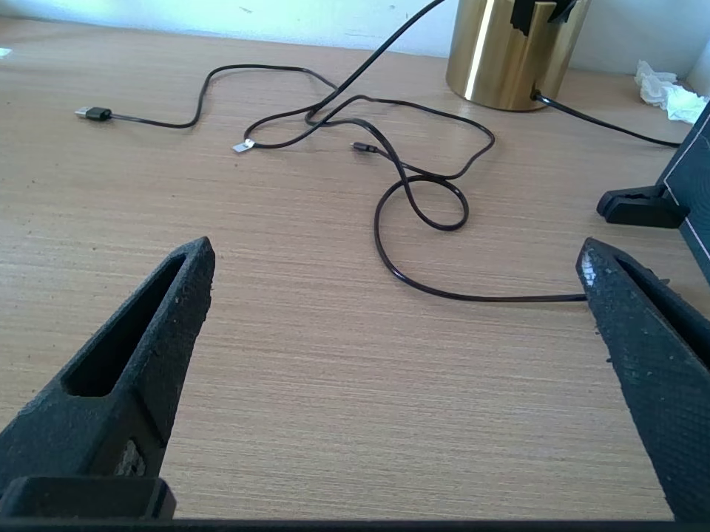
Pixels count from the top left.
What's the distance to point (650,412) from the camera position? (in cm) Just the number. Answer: 8.8
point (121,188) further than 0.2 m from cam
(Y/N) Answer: Y.
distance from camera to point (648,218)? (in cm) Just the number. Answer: 38.0
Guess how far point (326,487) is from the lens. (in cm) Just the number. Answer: 23.1
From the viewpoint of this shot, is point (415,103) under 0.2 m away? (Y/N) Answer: N.
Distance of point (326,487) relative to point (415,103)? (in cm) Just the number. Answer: 38.8
